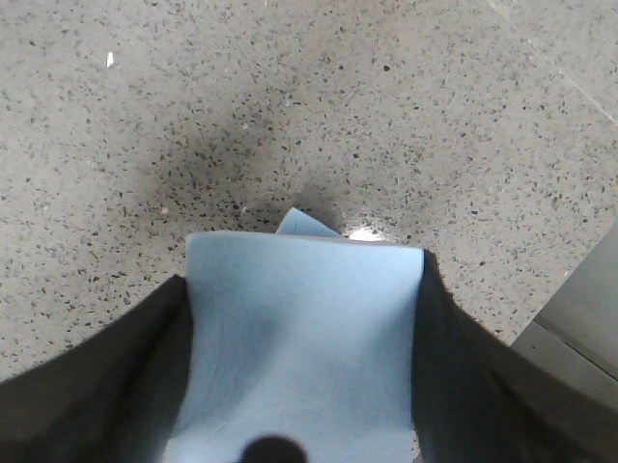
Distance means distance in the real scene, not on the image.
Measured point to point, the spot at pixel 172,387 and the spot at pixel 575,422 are 2.9 in apart.
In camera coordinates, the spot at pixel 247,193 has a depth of 9.3 in.
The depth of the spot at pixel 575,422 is 2.6 in.
